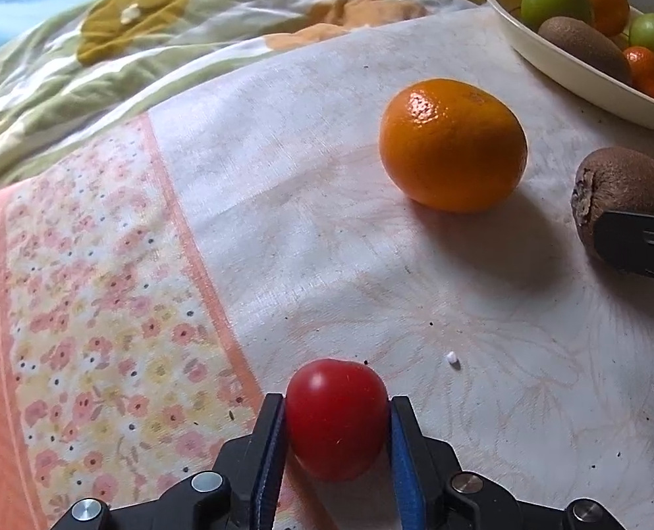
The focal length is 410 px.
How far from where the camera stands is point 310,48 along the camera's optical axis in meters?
0.238

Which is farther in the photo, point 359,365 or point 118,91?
point 118,91

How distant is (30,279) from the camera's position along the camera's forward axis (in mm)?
163

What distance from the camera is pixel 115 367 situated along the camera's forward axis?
0.137 meters

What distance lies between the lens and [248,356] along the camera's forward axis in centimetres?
13.6

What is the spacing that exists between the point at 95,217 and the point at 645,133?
317 mm

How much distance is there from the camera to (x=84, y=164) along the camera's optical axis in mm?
200

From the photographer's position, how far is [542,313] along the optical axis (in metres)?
0.135

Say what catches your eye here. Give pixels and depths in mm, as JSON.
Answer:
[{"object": "small red round tomato", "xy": [336, 428], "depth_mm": 96}, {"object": "cloth", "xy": [537, 329], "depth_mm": 132}]

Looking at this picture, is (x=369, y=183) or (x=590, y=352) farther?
(x=369, y=183)

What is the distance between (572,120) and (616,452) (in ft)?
0.572

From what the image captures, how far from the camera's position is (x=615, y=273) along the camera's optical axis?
14.0 cm

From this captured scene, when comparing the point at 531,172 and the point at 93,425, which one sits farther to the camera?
the point at 531,172

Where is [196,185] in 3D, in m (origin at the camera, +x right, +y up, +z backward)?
(-0.060, 0.038, -0.179)

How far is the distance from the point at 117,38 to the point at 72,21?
0.207 meters

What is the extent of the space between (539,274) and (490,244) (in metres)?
0.023

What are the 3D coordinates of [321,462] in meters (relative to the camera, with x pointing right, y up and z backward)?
(-0.002, -0.051, -0.097)

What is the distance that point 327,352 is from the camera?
135 mm
